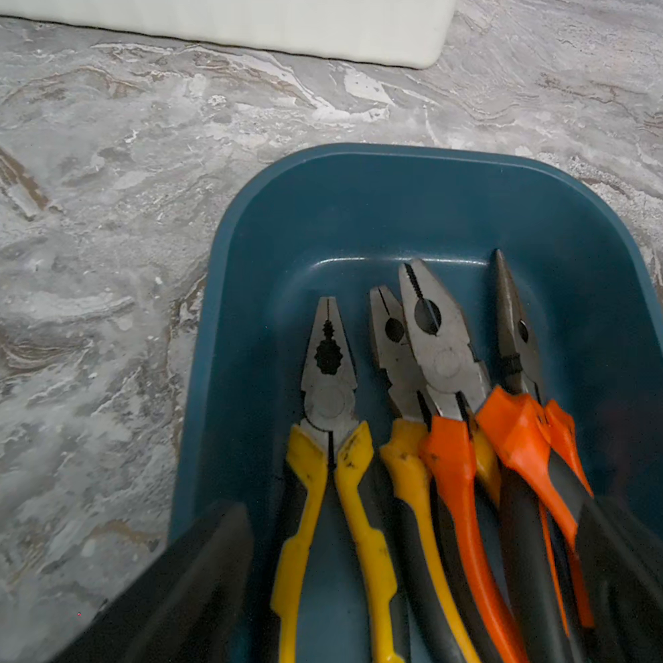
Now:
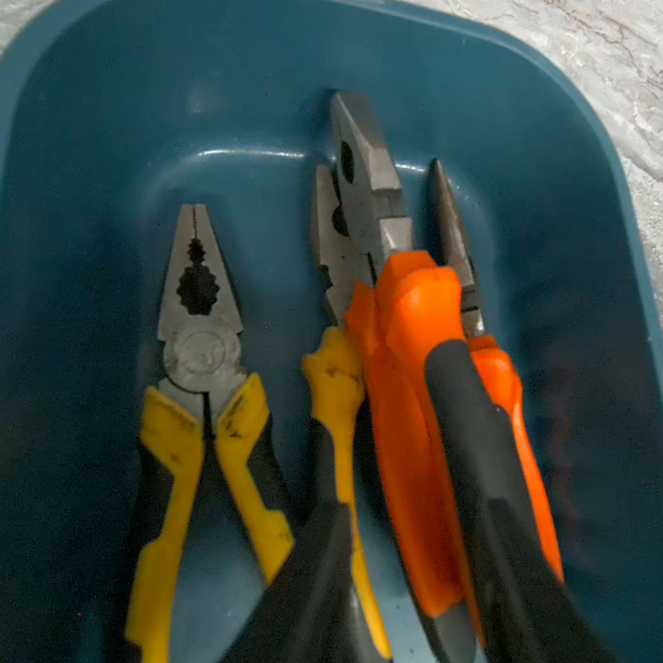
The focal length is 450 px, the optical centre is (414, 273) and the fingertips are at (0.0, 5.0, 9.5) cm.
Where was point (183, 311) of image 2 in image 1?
[318, 371]
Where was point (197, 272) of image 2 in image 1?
[328, 344]
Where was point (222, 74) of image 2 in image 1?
[331, 211]
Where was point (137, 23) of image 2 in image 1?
[277, 188]
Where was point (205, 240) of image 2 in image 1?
[334, 321]
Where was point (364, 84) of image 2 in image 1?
[429, 205]
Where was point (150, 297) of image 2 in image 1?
[293, 366]
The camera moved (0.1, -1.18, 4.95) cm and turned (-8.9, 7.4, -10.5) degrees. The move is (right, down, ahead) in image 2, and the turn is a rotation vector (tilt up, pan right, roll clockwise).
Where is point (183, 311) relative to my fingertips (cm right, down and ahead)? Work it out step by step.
Match in image 1: (318, 371)
Lens distortion: small
Without the rotation = (318, 371) rotated by (8.9, -7.4, 10.5) degrees = (247, 278)
Parallax in x = 247 - 183 = 64 px
Pixels from centre = 247 - 414 = -167 px
Depth = (focal length · move right - pixels from centre · move ahead) / parallax = (450 · 0.1 - (-167) · 4.95) / 64 = (45 - (-826.65)) / 64 = 871.65 / 64 = 13.6 cm
Right of the camera = (x - centre x) · depth / focal length = (183 - 414) · 13.6 / 450 = -7.0 cm
Down from the camera = (y - centre y) · depth / focal length = (311 - 273) · 13.6 / 450 = 1.1 cm
From the fingertips = (right, down, depth) - fingertips = (-7.0, 1.1, 13.6) - (0.0, 5.0, 9.5) = (-7.0, -3.9, 4.1) cm
Would closing now pinch that exact spot? no
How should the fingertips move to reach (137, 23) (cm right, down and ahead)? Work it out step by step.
Match in image 1: (277, 188)
Lens distortion: small
Without the rotation = (277, 188) rotated by (8.9, -7.4, 10.5) degrees = (229, 75)
Parallax in x = 229 - 137 = 92 px
Pixels from centre = 229 - 414 = -185 px
Depth = (focal length · move right - pixels from centre · move ahead) / parallax = (450 · 0.1 - (-185) · 4.95) / 92 = (45 - (-915.75)) / 92 = 960.75 / 92 = 10.4 cm
Right of the camera ≈ -6.4 cm
Down from the camera ≈ -5.4 cm
From the fingertips = (right, down, depth) - fingertips = (-6.4, -5.4, 10.4) - (0.0, 5.0, 9.5) = (-6.4, -10.4, 0.9) cm
Would closing now pinch that exact spot? no
